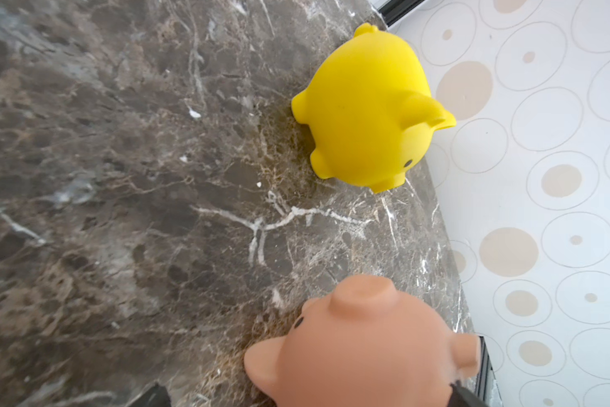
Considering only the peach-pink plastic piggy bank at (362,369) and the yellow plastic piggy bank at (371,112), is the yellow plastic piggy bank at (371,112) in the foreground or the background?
the background
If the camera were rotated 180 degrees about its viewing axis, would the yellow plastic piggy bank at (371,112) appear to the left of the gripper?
yes
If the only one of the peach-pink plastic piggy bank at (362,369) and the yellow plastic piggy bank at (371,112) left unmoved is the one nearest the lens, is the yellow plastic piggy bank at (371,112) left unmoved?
no
